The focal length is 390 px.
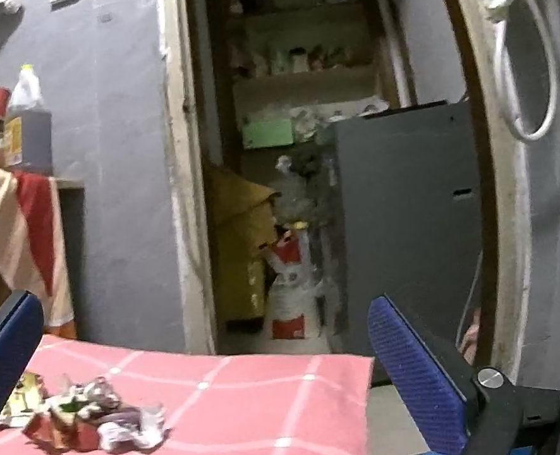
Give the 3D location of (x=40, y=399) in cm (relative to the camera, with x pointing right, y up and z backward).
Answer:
(-20.8, -16.7, -28.3)

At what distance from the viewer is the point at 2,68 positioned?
73.9 cm

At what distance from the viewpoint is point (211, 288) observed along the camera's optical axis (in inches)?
32.49

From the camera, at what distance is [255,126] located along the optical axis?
1848mm

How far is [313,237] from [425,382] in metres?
1.605

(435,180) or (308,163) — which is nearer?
(435,180)

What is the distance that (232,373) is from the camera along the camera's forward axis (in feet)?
1.256

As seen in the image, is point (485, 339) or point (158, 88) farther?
point (485, 339)

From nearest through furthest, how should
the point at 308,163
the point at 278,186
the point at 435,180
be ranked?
the point at 435,180 < the point at 308,163 < the point at 278,186

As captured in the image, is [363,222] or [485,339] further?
[363,222]

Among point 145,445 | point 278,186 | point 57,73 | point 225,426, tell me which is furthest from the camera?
point 278,186

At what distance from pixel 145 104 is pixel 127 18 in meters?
0.217

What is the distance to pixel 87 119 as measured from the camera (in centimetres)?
74.8

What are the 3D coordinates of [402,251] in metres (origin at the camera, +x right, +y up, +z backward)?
(0.367, -0.076, -1.116)

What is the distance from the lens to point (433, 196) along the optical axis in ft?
3.626

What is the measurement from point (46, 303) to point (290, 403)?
0.510m

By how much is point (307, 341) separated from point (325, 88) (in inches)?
49.77

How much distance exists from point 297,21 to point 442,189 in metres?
1.354

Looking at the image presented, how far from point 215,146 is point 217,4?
2.682ft

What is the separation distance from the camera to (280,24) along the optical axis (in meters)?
1.931

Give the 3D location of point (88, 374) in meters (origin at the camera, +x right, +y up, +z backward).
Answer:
(-0.197, -0.166, -0.363)

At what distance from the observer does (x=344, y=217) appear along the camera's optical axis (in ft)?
3.629

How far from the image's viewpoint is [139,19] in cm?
72.3
